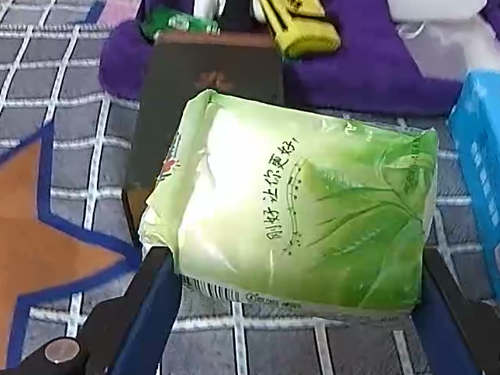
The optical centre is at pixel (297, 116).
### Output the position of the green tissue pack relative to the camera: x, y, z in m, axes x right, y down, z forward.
(0.004, 0.018, 0.114)

